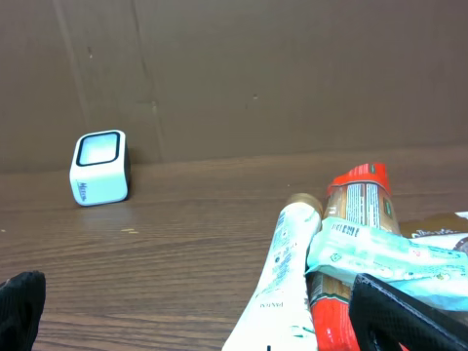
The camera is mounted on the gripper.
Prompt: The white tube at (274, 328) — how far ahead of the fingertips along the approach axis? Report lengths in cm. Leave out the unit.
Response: 9.9

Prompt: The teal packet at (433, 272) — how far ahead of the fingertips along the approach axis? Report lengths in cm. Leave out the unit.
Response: 11.4

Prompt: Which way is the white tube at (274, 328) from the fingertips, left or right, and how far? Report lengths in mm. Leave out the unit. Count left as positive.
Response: -60

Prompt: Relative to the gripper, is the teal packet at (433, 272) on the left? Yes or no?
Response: no

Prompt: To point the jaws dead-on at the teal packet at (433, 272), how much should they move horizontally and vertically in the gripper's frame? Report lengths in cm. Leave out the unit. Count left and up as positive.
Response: [-18.0, -9.5]

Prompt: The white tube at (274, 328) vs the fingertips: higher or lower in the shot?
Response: lower

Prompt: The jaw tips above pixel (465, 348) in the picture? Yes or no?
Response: yes

